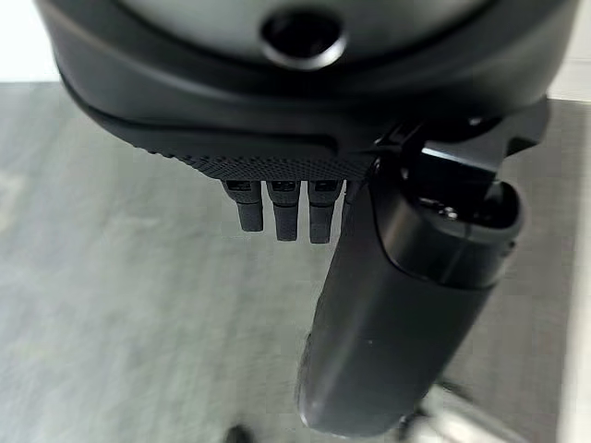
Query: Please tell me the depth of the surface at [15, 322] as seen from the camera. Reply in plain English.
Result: The distance from the camera to the surface at [15, 322] is 693 millimetres.
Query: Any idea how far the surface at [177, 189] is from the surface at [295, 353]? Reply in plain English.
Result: The straight-line distance between the surface at [177, 189] and the surface at [295, 353] is 467 millimetres.
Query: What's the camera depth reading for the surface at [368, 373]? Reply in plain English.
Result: From where the picture was taken, the surface at [368, 373] is about 71 millimetres away.
